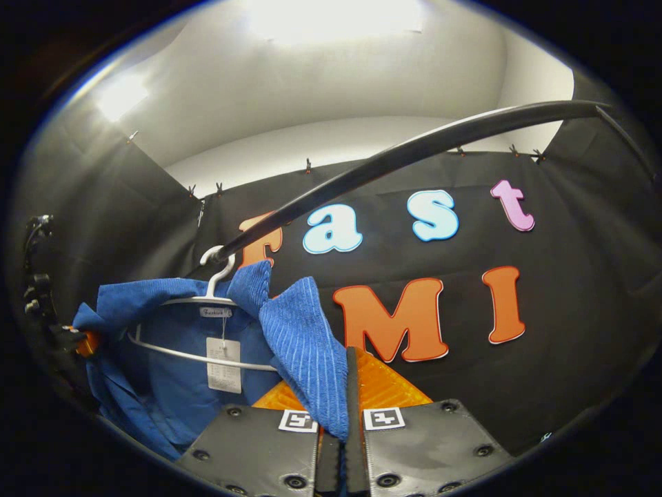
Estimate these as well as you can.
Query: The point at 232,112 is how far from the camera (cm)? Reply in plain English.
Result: The point at 232,112 lies at roughly 175.7cm from the camera.
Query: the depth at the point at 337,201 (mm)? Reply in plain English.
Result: The camera is separated from the point at 337,201 by 996mm.
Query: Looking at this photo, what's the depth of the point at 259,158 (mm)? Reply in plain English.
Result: The range from the camera to the point at 259,158 is 1868mm.
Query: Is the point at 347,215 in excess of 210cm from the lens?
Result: No
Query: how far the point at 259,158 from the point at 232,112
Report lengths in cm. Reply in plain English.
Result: The distance separating the point at 259,158 and the point at 232,112 is roughly 77.3cm.
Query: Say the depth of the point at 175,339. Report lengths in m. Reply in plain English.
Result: The distance from the camera to the point at 175,339 is 0.259m.
